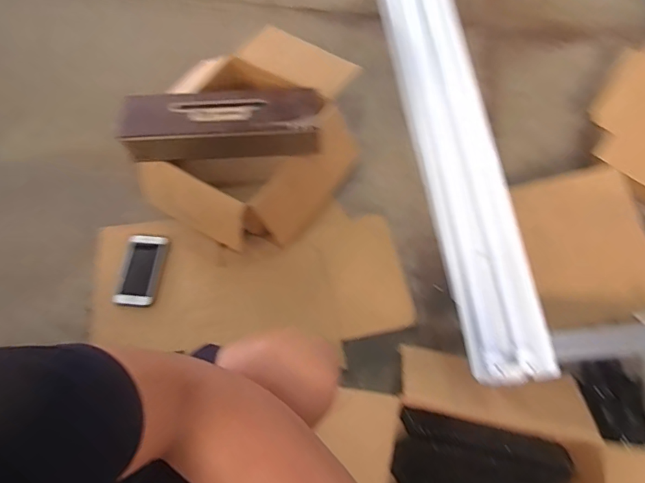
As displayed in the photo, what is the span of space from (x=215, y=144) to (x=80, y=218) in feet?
1.33

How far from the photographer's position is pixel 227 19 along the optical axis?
51.21 inches

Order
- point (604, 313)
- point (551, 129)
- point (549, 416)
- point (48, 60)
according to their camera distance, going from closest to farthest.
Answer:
1. point (549, 416)
2. point (604, 313)
3. point (551, 129)
4. point (48, 60)

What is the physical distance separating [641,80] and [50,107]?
154.2cm

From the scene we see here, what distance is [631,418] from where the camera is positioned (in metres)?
0.79

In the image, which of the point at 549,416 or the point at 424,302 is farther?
the point at 424,302

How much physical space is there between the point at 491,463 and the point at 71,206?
1017 mm

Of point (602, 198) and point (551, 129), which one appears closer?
point (602, 198)

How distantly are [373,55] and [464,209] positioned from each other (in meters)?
0.62

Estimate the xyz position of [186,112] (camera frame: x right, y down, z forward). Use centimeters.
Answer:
(-26.0, -24.8, 87.0)

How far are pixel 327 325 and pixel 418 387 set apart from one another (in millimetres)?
232

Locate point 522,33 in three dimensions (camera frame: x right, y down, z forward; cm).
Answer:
(55.4, -57.5, 125.5)

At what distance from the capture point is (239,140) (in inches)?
34.19

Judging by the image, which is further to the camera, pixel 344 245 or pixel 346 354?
pixel 344 245

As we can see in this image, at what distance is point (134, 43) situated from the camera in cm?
135.0

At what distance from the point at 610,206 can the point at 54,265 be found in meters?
1.16

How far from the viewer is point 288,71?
985 millimetres

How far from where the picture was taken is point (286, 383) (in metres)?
0.43

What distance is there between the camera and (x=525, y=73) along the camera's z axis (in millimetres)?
1184

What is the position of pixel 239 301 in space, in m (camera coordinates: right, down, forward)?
(-0.172, 0.124, 0.934)

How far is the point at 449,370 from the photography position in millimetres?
773

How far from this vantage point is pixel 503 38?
1.26 meters

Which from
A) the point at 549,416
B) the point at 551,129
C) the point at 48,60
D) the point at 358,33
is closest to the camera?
the point at 549,416
